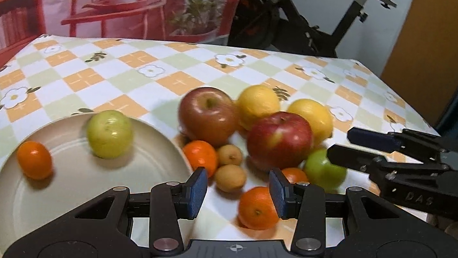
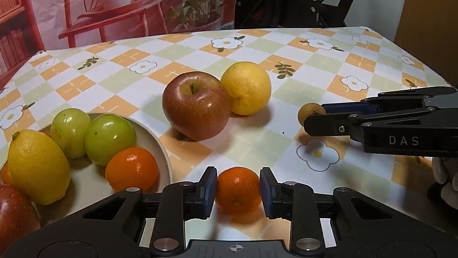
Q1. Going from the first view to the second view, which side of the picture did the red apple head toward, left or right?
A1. Left

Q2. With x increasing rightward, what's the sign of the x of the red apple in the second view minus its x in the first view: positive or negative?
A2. Negative

